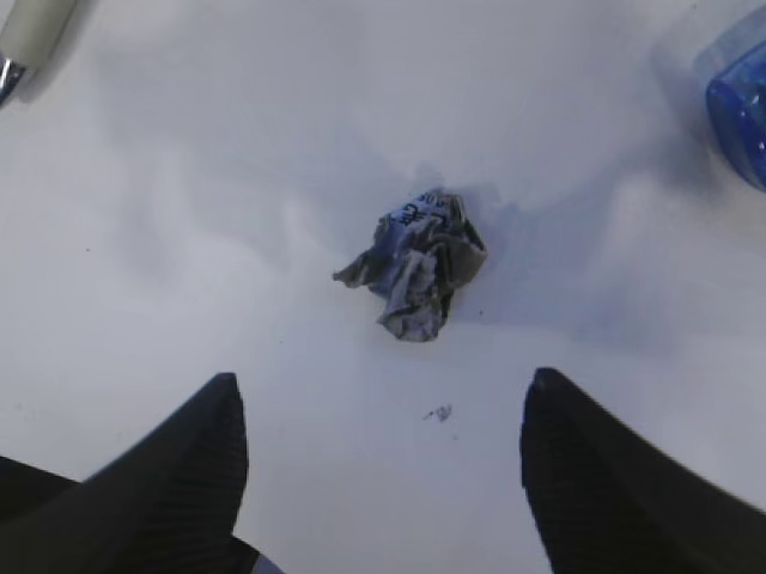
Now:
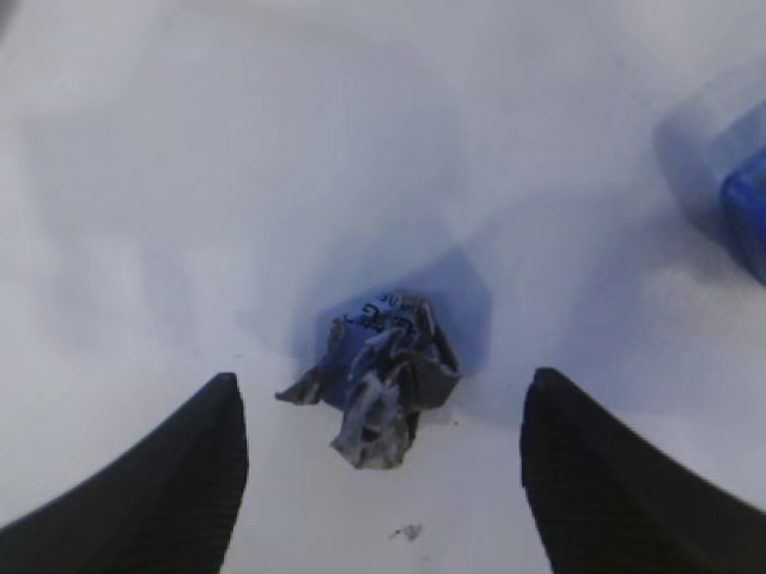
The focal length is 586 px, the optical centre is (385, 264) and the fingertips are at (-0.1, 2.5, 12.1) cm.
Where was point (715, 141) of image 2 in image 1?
[701, 57]
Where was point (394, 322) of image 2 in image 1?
[431, 215]
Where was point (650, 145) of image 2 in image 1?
[646, 62]
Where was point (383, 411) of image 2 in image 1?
[423, 276]
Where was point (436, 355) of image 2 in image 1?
[466, 238]
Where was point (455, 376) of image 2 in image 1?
[483, 254]
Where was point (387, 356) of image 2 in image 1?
[426, 238]
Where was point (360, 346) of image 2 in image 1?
[403, 234]
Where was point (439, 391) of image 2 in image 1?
[469, 268]
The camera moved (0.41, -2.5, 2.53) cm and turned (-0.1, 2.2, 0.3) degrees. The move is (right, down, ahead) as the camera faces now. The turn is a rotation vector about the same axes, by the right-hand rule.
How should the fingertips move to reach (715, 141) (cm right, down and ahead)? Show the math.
Same point in image 1: (701, 57)
Lens distortion: small
Without the rotation = (701, 57) rotated by (0.1, -2.2, -0.3) degrees = (672, 58)
Disparity in y = 58 - 141 = -83 px
Pixels from centre = 58 - 264 = -206 px
Depth = (focal length * move down - pixels from centre * move ahead) / disparity = (586 * (-2.5) - (-206) * 2.53) / (-83) = (-1465 - (-521.18)) / (-83) = -943.82 / (-83) = 11.4 cm
Right of the camera = (x - centre x) * depth / focal length = (715 - 385) * 11.4 / 586 = 6.4 cm
Down from the camera = (y - centre y) * depth / focal length = (141 - 264) * 11.4 / 586 = -2.4 cm
From the fingertips = (right, down, depth) - fingertips = (6.4, -2.4, 11.4) - (-0.1, 2.5, 12.1) = (6.5, -4.9, -0.7) cm
Between the fingers? no
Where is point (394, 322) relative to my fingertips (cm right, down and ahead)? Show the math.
Same point in image 1: (431, 215)
Lens distortion: small
Without the rotation = (431, 215) rotated by (0.1, -2.2, -0.3) degrees = (408, 214)
Disparity in y = 214 - 322 = -108 px
Pixels from centre = 214 - 264 = -50 px
Depth = (focal length * move down - pixels from centre * move ahead) / disparity = (586 * (-2.5) - (-50) * 2.53) / (-108) = (-1465 - (-126.5)) / (-108) = -1338.5 / (-108) = 12.4 cm
Right of the camera = (x - centre x) * depth / focal length = (394 - 385) * 12.4 / 586 = 0.2 cm
Down from the camera = (y - centre y) * depth / focal length = (322 - 264) * 12.4 / 586 = 1.2 cm
From the fingertips = (right, down, depth) - fingertips = (0.2, 1.2, 12.4) - (-0.1, 2.5, 12.1) = (0.3, -1.3, 0.3) cm
Between the fingers? maybe
